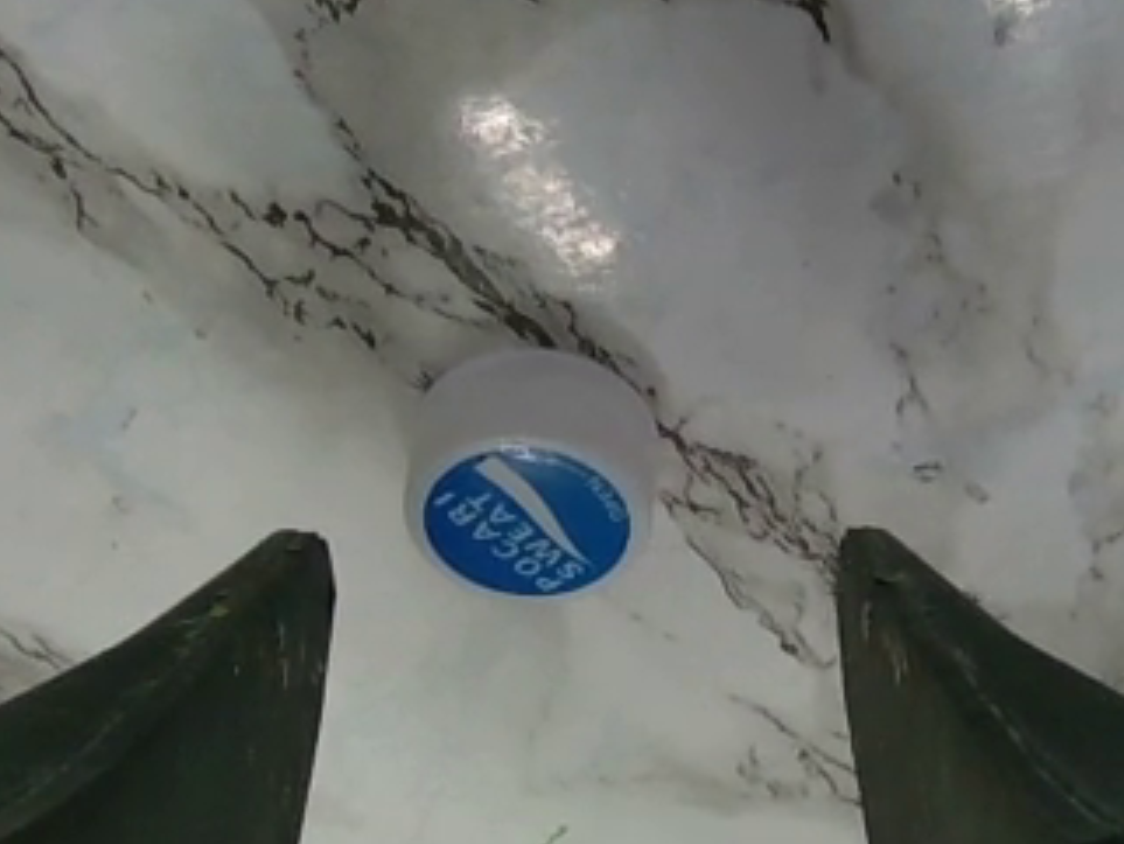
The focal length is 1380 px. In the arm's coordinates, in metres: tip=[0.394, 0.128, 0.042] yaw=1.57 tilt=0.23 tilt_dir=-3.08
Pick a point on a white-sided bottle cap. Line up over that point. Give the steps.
White-sided bottle cap: at (537, 446)
Where the gripper would land: (584, 484)
Gap right in the image ≈ -0.005 m
Gap up in the image ≈ 0.005 m
Image right, in the arm's axes = (cos(yaw), sin(yaw)) = (cos(1.57), sin(1.57)) = (0.001, 1.000)
Image up, in the arm's axes = (-sin(yaw), cos(yaw)) = (-1.000, 0.001)
Move = gap right × image right + gap up × image up = -0.005 × (0.001, 1.000) + 0.005 × (-1.000, 0.001) = (-0.005, -0.005) m
Goal = tip + move = (0.394, 0.128) + (-0.005, -0.005) = (0.389, 0.123) m
Distance to move = √((-0.005)² + (-0.005)²) = 0.007 m
Lined up before the move (within 0.02 m)? 0.007 < 0.02, so yes
